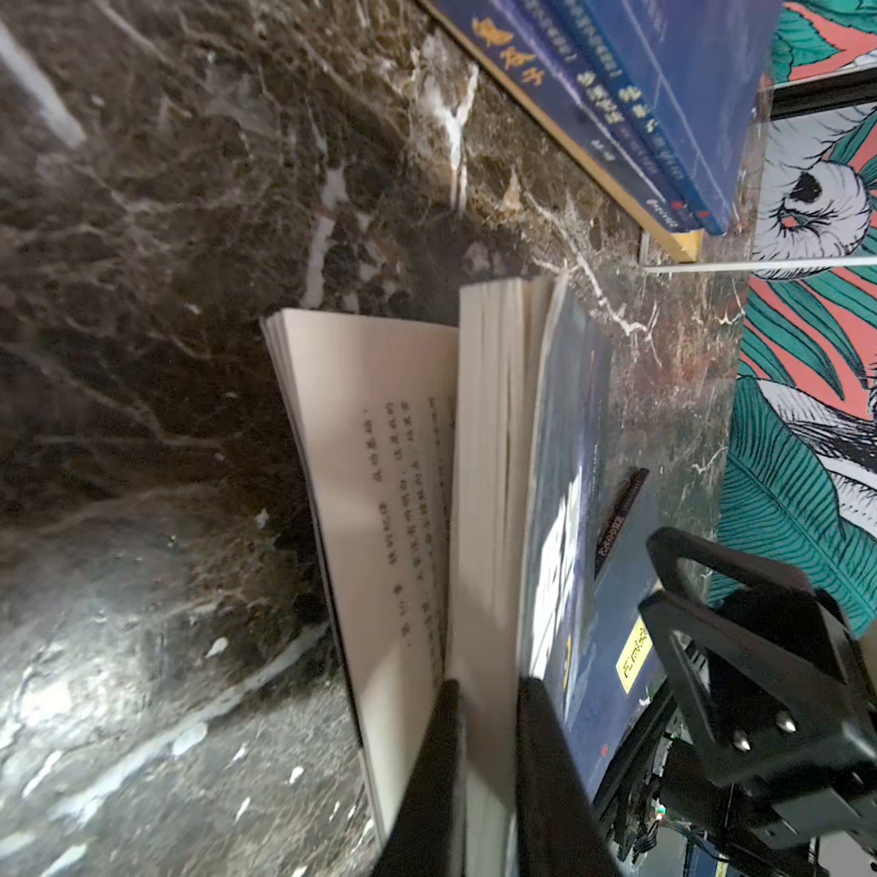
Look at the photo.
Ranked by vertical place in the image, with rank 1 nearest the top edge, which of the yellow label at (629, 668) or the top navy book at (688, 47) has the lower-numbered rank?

The top navy book.

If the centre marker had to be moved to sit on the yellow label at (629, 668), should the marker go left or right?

Right.

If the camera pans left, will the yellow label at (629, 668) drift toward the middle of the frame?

No.

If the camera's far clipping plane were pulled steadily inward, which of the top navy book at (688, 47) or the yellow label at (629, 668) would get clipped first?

The yellow label.

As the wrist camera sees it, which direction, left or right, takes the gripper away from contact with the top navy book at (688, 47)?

Left.

